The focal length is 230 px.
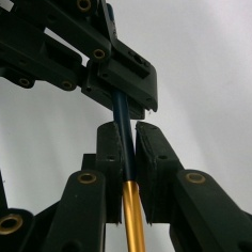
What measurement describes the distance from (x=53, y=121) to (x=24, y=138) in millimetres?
32

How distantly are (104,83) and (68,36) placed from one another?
0.03 meters

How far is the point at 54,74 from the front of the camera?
0.353ft

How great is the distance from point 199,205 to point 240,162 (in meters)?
0.14

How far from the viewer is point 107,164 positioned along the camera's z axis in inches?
2.86

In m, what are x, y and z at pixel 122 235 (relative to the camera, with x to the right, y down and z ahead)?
(-0.003, 0.083, 0.175)

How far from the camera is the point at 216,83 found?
7.48 inches

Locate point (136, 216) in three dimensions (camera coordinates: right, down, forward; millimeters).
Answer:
(4, 34, 87)

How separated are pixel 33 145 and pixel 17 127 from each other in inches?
0.95

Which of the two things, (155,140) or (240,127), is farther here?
(240,127)

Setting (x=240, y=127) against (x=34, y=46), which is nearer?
(x=34, y=46)

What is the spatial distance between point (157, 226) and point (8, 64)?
0.483 feet

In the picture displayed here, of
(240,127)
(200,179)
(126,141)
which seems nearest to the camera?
(200,179)

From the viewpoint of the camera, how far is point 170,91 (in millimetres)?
193

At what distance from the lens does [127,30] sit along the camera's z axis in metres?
0.21

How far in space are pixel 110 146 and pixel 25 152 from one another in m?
0.14

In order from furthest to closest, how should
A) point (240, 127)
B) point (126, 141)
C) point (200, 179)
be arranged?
1. point (240, 127)
2. point (126, 141)
3. point (200, 179)

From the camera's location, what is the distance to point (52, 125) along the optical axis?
0.655ft

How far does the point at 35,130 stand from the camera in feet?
0.66

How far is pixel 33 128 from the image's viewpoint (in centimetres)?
20.1

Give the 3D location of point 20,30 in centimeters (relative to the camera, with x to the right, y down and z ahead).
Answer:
(-4.6, -4.2, 9.8)

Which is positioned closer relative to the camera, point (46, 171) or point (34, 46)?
point (34, 46)

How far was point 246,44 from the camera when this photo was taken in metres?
0.19
